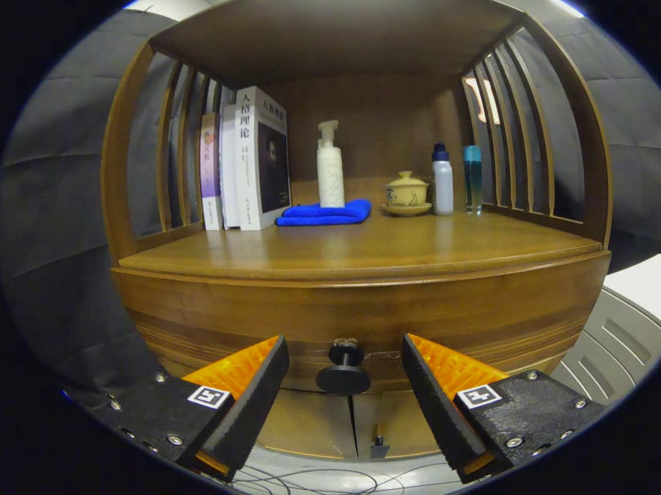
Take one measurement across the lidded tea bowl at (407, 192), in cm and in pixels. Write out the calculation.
Physical size ≈ 6.9 cm
Opposite edges: (385, 194), (426, 194)
Size in the image = 426 - 385 = 41 px
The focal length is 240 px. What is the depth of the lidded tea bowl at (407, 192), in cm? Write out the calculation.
Distance from the camera = focal length * physical size / size in the image = 240 * 6.9 / 41 = 40.4 cm
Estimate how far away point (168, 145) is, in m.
0.27
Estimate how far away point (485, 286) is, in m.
0.15
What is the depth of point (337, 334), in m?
0.17
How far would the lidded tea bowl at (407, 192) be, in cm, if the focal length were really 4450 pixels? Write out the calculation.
Distance from the camera = focal length * physical size / size in the image = 4450 * 6.9 / 41 = 748.9 cm
